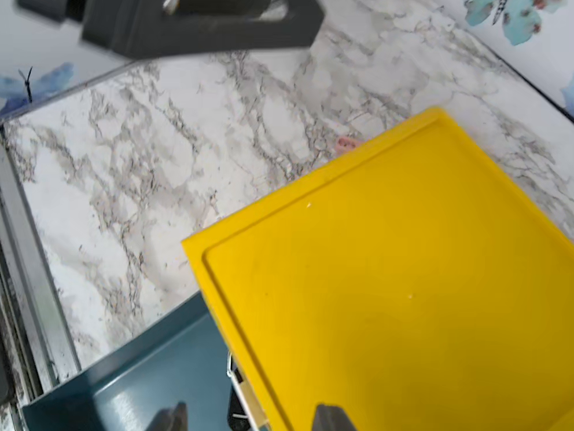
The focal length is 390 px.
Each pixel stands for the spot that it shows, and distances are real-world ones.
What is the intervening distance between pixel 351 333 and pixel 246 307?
0.059m

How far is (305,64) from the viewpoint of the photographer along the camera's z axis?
60.5cm

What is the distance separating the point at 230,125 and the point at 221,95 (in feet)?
0.177

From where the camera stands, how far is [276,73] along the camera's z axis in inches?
23.34

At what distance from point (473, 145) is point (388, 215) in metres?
0.080

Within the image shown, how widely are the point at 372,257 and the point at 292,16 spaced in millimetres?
140

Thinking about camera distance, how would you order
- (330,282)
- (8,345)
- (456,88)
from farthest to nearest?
1. (456,88)
2. (8,345)
3. (330,282)

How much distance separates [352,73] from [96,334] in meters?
0.487

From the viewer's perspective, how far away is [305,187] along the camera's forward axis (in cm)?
25.0

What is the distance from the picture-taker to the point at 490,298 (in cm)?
23.5

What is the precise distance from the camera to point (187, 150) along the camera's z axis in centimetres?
52.0

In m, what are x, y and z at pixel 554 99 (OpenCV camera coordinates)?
(0.384, -0.158, 0.621)

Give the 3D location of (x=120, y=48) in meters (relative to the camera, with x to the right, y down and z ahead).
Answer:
(-0.049, -0.046, 0.108)

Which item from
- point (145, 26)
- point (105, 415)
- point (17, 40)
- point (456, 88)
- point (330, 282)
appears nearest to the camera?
point (145, 26)

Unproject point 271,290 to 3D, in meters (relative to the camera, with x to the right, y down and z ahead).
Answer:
(-0.010, 0.040, 0.224)

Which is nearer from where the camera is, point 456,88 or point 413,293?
point 413,293

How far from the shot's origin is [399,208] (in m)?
0.254

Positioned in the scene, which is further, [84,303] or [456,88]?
[456,88]

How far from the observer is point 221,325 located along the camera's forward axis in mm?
211

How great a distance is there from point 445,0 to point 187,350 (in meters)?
0.658

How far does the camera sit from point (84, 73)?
1.986 ft

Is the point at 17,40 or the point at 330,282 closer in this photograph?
the point at 330,282

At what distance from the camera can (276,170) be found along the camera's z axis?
0.520 metres
